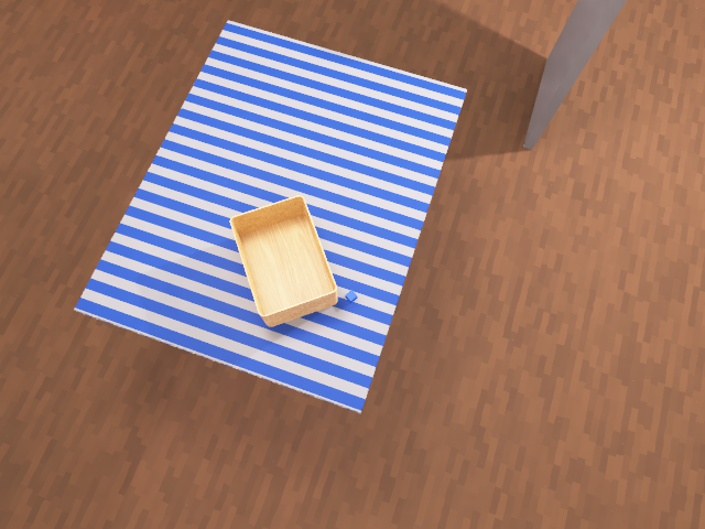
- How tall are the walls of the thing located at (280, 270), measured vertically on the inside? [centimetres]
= 10
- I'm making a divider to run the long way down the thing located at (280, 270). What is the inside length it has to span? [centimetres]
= 24
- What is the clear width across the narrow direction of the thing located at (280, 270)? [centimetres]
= 17
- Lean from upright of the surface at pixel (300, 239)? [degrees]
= 90
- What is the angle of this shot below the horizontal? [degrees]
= 71
